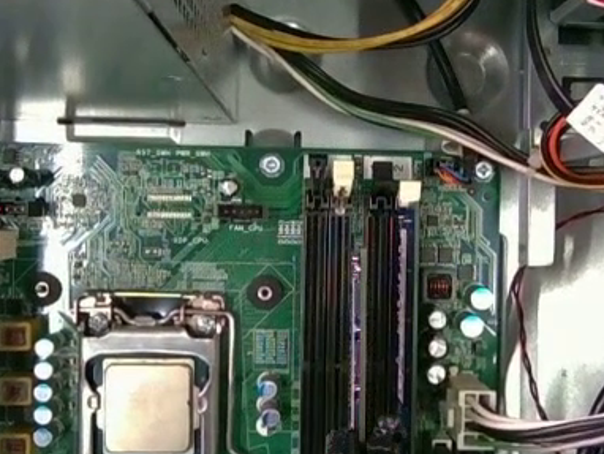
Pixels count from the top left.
range delta the point at x=312, y=378 minus the point at x=535, y=38: 5.5 cm.
measured depth of the processor near x=143, y=405: 21.0 cm.
depth of the point at x=78, y=358: 21.2 cm.
the point at x=198, y=279 distance from viewpoint: 21.5 cm.
the point at x=348, y=424 depth from viewpoint: 21.1 cm.
depth at the point at x=83, y=438: 20.9 cm.
the point at x=312, y=378 ↔ the processor near x=143, y=405 distance: 5.6 cm.
